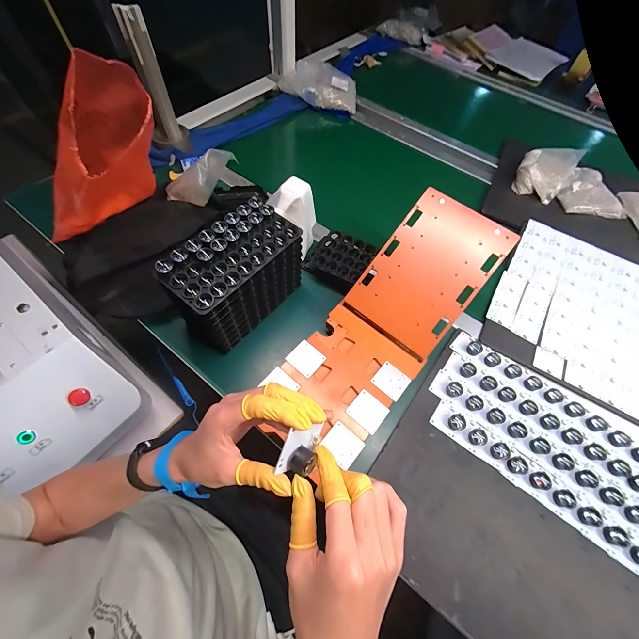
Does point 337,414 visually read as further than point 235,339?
No

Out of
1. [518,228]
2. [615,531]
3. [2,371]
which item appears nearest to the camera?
[615,531]

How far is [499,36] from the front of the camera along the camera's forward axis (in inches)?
41.79

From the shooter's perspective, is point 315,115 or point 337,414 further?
point 315,115

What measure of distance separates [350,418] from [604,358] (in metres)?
0.475

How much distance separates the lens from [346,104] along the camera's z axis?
83.2cm

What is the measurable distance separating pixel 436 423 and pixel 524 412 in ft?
0.479

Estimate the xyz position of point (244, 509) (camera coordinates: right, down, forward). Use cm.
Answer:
(-13.7, 34.9, 53.4)

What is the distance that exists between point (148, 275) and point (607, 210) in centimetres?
101.0

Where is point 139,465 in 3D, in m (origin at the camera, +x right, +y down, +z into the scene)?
(-0.188, 0.152, 0.304)

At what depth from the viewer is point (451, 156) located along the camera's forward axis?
780mm

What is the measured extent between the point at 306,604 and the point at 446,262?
17.20 inches

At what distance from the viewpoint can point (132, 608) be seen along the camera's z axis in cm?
28.1

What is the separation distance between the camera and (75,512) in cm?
32.8

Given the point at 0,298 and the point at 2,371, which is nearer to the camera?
the point at 2,371

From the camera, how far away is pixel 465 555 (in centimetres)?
37.0

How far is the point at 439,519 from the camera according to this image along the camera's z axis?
15.04 inches

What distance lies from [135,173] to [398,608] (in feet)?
3.720

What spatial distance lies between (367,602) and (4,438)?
585mm

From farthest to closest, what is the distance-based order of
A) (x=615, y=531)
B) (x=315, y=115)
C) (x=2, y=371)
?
(x=315, y=115)
(x=2, y=371)
(x=615, y=531)

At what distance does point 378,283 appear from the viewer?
480 millimetres

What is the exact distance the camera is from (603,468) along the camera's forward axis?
421 millimetres

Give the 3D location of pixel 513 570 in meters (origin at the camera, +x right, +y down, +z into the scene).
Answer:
(0.244, 0.316, 0.367)
